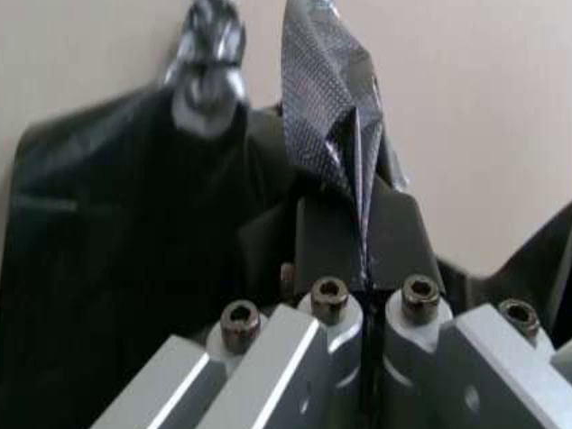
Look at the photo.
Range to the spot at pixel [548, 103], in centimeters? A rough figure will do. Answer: 66 cm
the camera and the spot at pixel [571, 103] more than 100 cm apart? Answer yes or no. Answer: no
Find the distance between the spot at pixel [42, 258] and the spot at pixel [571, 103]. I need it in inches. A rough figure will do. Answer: 30 in
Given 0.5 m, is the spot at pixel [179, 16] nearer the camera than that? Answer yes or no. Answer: yes
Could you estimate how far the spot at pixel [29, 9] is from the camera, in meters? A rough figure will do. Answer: 0.35 m
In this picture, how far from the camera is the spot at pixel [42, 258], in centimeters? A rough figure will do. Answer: 31 cm
